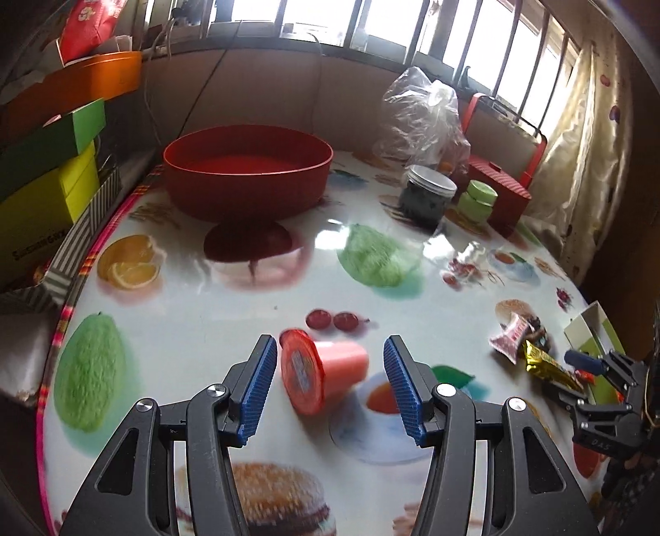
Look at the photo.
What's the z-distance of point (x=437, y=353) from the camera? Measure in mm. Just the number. 181
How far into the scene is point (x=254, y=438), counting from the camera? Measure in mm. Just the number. 117
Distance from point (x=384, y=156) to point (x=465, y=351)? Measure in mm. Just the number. 347
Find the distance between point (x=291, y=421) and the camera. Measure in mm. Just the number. 129
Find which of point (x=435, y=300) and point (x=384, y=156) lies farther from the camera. point (x=384, y=156)
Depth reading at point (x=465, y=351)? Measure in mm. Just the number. 186
